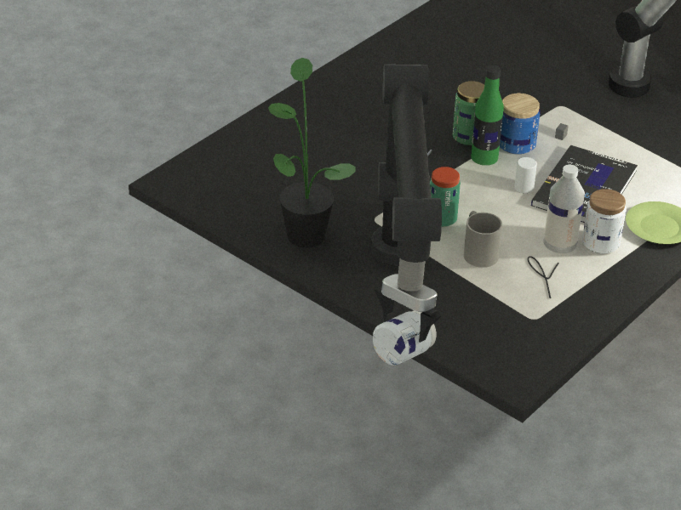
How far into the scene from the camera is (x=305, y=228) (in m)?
3.263

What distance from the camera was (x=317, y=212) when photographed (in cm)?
324.0

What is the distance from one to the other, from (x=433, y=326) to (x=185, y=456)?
1224 mm

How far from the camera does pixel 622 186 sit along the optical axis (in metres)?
3.468

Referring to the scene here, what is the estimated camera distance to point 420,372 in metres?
4.221

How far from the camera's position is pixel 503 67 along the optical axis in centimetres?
385.3

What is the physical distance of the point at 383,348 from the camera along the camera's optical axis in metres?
2.914

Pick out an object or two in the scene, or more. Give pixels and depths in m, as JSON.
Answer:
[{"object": "jar", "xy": [447, 191], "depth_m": 3.306}]

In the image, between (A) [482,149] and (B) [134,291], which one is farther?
(B) [134,291]

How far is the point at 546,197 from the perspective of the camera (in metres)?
3.432

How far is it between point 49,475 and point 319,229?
1.088 meters

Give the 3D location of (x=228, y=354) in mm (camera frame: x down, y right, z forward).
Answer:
(264, -295, 4257)

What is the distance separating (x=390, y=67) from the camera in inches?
118.41

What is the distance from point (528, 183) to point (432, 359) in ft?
1.882

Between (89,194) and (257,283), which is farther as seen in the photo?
(89,194)

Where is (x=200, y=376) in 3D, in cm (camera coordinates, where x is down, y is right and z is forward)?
(31.5, -36.3, 419.2)

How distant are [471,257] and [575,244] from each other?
22.7 centimetres

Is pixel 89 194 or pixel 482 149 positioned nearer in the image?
pixel 482 149
